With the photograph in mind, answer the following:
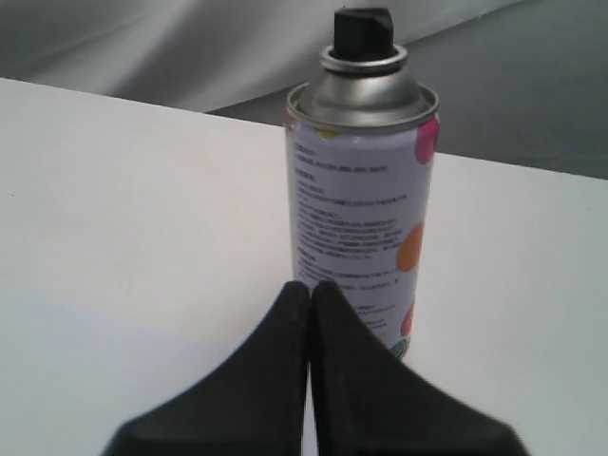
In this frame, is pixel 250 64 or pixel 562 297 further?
pixel 250 64

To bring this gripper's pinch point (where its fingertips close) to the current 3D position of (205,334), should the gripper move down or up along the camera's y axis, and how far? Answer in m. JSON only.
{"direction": "down", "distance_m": 0.033}

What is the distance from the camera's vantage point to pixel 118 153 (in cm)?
44.3

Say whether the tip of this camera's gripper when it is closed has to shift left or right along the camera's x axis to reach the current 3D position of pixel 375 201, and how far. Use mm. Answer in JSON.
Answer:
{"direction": "right", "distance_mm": 25}

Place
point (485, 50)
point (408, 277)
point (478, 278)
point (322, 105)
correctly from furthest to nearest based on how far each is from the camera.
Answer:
1. point (485, 50)
2. point (478, 278)
3. point (408, 277)
4. point (322, 105)

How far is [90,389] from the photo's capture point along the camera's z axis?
225mm

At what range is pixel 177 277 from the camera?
0.29m

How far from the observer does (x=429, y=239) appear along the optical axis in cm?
31.9

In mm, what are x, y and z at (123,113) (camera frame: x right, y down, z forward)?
(-201, -108, 526)

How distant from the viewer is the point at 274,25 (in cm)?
70.8

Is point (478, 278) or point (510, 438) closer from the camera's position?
point (510, 438)

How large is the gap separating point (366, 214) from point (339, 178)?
0.02 m

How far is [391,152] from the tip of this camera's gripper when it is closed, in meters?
0.07

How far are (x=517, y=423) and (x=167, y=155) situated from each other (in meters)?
0.35

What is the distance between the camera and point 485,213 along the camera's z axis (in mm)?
344

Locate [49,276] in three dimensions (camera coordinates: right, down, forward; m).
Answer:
(-0.158, 0.042, 0.296)

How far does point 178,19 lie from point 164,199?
0.50 m

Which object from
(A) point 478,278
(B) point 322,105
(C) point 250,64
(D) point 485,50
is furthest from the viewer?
(C) point 250,64

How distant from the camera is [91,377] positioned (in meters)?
0.23

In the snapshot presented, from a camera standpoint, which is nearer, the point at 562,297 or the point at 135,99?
the point at 562,297

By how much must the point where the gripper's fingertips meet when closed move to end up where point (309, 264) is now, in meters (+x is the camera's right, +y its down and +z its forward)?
(0.001, -0.011, 0.078)

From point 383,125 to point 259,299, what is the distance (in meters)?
0.15

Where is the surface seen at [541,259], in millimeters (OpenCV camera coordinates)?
(151, 32, 299)

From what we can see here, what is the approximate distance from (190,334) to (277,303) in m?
0.17

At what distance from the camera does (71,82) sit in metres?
0.93

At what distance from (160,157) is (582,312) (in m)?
0.35

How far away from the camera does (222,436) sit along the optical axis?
52mm
